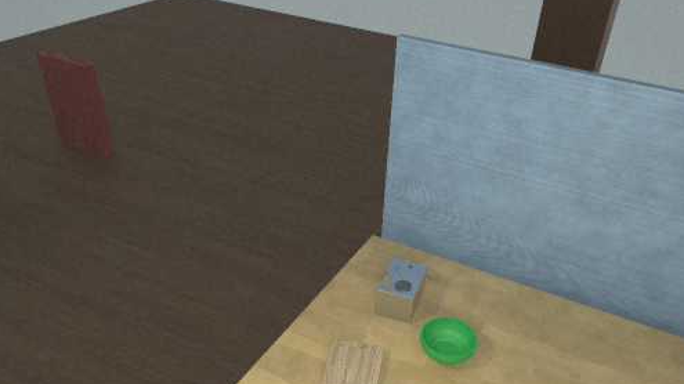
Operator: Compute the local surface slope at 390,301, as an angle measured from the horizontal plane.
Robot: 89 degrees.
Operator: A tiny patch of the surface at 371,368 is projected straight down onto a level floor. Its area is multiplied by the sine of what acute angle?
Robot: 89 degrees.
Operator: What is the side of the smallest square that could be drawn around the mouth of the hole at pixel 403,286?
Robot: 4.0 cm.
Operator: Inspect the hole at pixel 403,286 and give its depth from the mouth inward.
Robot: 2.8 cm.
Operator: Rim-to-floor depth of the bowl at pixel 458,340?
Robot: 3.9 cm.
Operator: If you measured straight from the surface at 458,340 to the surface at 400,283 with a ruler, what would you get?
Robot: 16.9 cm.
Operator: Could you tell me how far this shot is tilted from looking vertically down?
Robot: 59 degrees.
